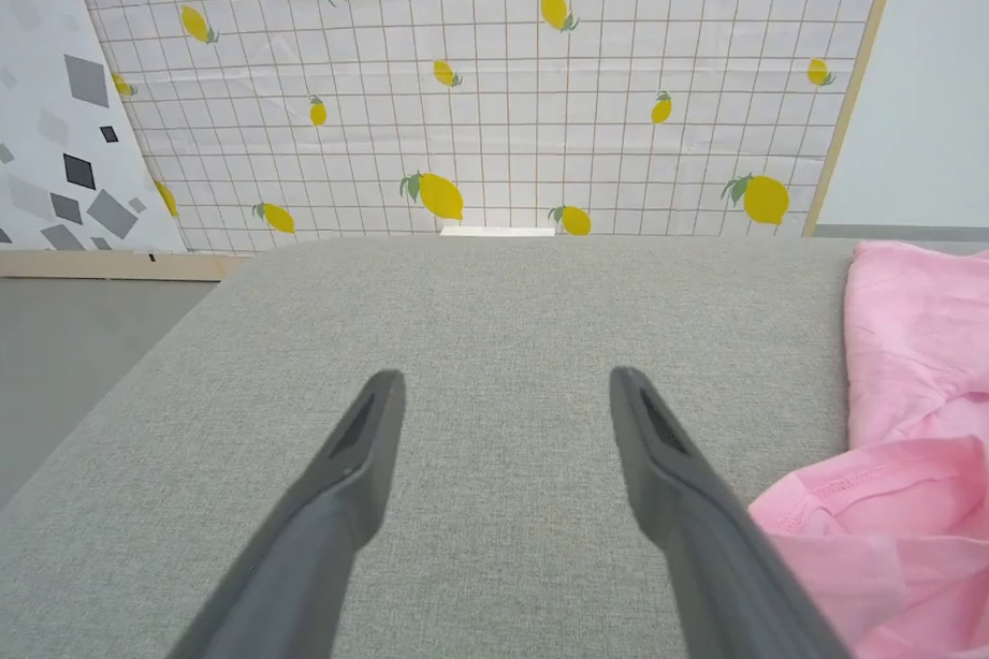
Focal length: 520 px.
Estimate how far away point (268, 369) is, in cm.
34.7
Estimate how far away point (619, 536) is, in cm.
23.2
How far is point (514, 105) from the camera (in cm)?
87.5
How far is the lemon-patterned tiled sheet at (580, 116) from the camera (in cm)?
90.8
